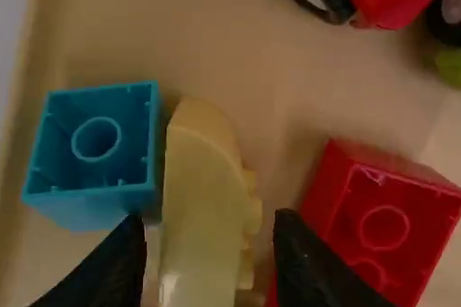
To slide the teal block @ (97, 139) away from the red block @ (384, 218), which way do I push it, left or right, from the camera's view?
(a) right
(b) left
b
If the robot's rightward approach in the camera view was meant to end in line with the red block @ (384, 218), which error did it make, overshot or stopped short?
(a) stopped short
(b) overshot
a
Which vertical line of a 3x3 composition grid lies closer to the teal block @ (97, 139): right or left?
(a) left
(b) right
a
